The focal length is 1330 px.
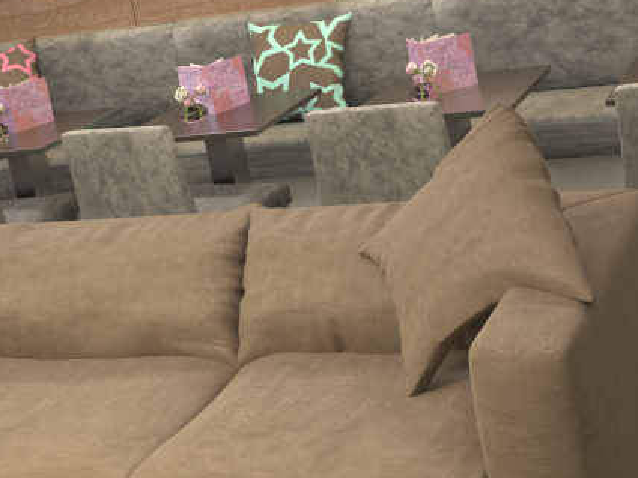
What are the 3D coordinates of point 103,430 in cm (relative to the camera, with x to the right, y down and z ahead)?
(-43, 37, 270)

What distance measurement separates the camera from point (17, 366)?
313cm

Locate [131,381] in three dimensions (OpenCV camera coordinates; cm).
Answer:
(-40, 30, 291)

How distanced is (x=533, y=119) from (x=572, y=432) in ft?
7.10

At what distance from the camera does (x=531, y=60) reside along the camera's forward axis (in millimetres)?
4526

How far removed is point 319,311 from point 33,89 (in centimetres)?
213

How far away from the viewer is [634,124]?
3.12 metres

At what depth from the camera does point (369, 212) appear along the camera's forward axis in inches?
114

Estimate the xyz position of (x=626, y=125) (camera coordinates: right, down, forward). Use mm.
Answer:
(725, -267, 3127)

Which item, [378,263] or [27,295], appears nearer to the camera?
[378,263]

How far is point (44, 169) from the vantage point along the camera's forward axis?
15.0 ft

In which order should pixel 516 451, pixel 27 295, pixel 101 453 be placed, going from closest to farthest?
pixel 516 451
pixel 101 453
pixel 27 295

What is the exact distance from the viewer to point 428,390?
2581mm

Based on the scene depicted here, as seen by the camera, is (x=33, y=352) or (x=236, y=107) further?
(x=236, y=107)

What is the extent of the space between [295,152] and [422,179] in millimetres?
1206

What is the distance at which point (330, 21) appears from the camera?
473 cm

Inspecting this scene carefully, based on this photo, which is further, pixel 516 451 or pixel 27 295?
pixel 27 295

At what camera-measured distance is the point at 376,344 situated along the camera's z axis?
2776 millimetres

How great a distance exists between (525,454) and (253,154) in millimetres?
2566

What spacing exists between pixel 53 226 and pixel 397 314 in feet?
3.72

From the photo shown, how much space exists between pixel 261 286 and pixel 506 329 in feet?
2.60

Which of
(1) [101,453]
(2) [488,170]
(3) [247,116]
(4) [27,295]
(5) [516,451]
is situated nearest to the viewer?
(5) [516,451]

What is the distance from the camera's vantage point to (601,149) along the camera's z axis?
4.14m
